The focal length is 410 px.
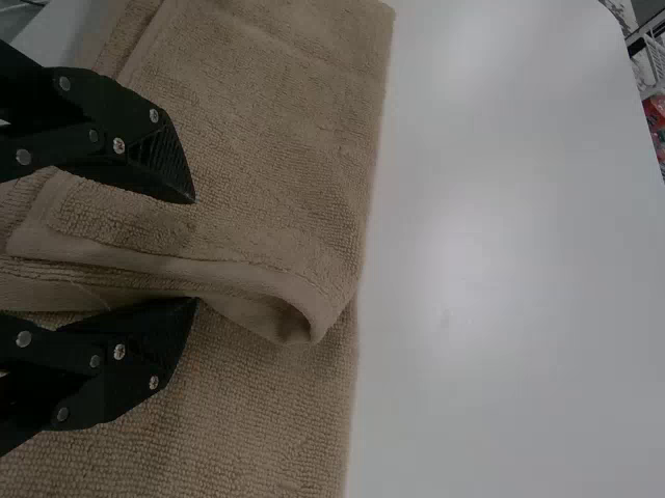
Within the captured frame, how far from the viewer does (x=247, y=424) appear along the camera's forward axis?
0.20 m

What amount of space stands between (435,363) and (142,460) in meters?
0.17

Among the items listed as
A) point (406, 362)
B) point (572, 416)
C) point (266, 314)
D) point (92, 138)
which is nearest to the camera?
point (92, 138)

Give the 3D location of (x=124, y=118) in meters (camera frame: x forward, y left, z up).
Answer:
(0.134, 0.070, 0.042)

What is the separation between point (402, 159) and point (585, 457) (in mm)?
245

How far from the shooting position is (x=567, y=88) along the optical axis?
483 millimetres

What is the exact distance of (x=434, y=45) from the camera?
0.40m

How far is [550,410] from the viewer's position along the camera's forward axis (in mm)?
278

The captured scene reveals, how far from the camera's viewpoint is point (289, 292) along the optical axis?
8.08 inches

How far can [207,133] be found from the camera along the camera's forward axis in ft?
0.81

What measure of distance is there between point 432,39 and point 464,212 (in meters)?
0.19

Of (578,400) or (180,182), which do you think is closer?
(180,182)

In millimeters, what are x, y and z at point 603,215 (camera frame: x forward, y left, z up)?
(405, -266, 31)

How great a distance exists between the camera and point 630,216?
1.396 ft

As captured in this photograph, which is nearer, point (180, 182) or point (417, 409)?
point (180, 182)

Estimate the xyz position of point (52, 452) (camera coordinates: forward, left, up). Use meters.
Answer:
(0.163, 0.115, -0.083)

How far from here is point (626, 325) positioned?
0.35m

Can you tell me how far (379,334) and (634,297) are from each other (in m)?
0.28

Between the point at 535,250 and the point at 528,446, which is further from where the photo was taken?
the point at 535,250

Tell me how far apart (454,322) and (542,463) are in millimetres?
104

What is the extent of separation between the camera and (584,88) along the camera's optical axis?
50.2 centimetres

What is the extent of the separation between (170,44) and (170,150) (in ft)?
0.49

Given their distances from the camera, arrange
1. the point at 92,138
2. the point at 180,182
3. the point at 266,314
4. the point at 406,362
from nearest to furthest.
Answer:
the point at 92,138, the point at 180,182, the point at 266,314, the point at 406,362
